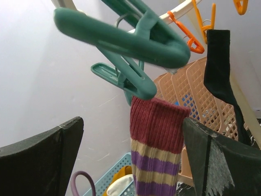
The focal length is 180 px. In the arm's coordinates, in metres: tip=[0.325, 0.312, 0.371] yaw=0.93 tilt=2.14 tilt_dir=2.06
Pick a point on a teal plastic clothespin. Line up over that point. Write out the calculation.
Teal plastic clothespin: pixel (132, 41)
Spot straight below the gripper: (173, 180)
Offset right in the image ≈ 0.033 m, ignoring height (the point only appears left of the landing spot because of the viewpoint)
Offset up in the image ≈ -0.049 m, ignoring height (the point only appears above the landing spot because of the viewpoint)
Image right, in the arm's axes = (cos(yaw), sin(yaw)) = (cos(0.93), sin(0.93)) = (0.598, 0.802)
Image up, in the arm's axes = (-sin(yaw), cos(yaw)) = (-0.802, 0.598)
Move = offset right × image right + offset up × image up = 0.033 × (0.598, 0.802) + (-0.049) × (-0.802, 0.598) = (0.059, -0.003) m
New position = tip + move = (0.325, 0.312) + (0.059, -0.003) = (0.384, 0.309) m
Distance to move = √(0.059² + (-0.003)²) = 0.059 m
Lined up before the move (within 0.02 m)? 0.059 ≥ 0.02, so no
